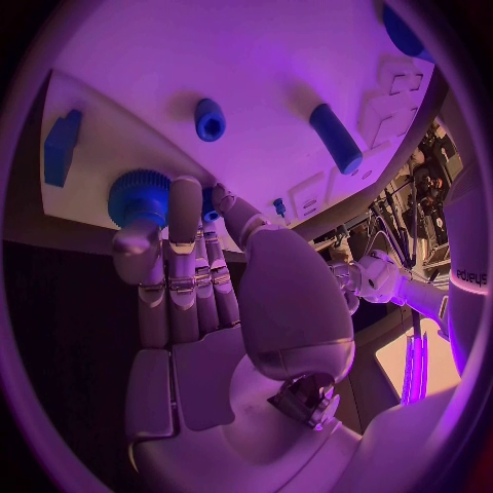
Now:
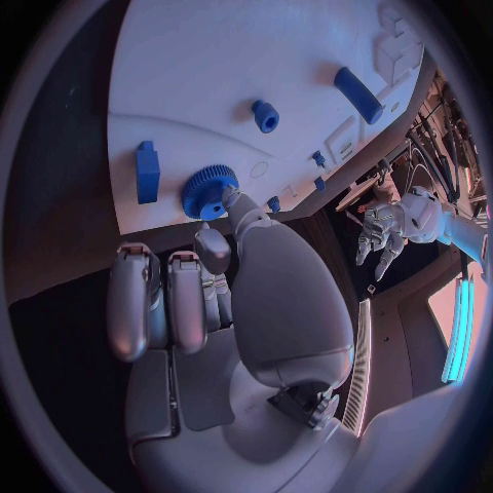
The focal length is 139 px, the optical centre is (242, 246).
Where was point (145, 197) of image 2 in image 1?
[50, 177]
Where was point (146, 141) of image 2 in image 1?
[76, 110]
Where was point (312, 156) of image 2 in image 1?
[273, 202]
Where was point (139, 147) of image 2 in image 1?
[67, 114]
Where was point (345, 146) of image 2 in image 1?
[309, 202]
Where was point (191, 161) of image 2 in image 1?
[123, 156]
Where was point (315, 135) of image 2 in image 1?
[279, 178]
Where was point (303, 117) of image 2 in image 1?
[267, 150]
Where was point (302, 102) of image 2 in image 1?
[268, 129]
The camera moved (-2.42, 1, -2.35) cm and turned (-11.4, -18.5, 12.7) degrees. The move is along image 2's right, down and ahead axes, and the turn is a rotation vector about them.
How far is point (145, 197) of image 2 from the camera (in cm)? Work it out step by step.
In image 1: (50, 177)
Lens distortion: too large to triangulate
Depth by eye ≈ 7.0 cm
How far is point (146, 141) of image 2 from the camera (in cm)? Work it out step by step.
In image 1: (76, 110)
Lens distortion: too large to triangulate
Depth by eye ≈ 6.6 cm
